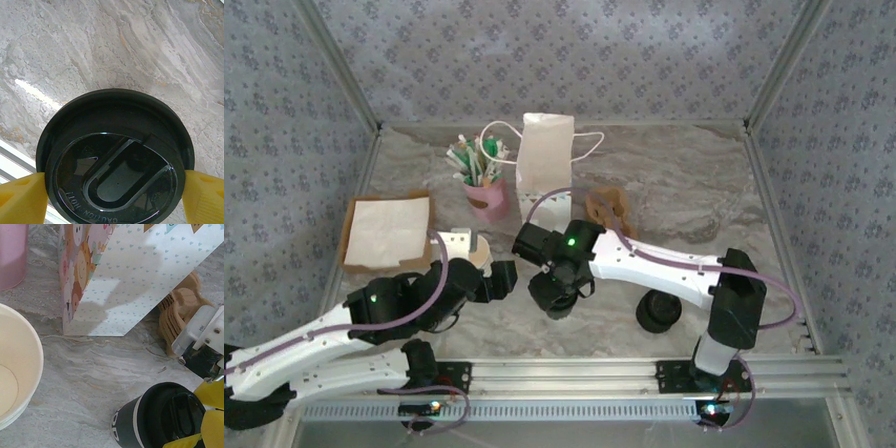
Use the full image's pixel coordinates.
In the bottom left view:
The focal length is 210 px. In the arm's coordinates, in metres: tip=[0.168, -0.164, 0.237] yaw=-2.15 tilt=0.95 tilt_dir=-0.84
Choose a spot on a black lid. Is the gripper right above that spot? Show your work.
Black lid: pixel (160, 420)
Where the gripper would land: (38, 439)
Gap right in the image ≈ 0.102 m
Gap up in the image ≈ 0.014 m
Image right, in the arm's axes = (cos(yaw), sin(yaw)) = (cos(-2.15), sin(-2.15)) = (-0.547, -0.837)
Image up, in the arm's axes = (-sin(yaw), cos(yaw)) = (0.837, -0.547)
Move = gap right × image right + gap up × image up = 0.102 × (-0.547, -0.837) + 0.014 × (0.837, -0.547) = (-0.044, -0.093) m
Target = tip + move = (0.168, -0.164) + (-0.044, -0.093) = (0.124, -0.257) m
Distance to move = √((-0.044)² + (-0.093)²) = 0.103 m
Lined up (within 0.02 m)? 0.103 ≥ 0.02, so no
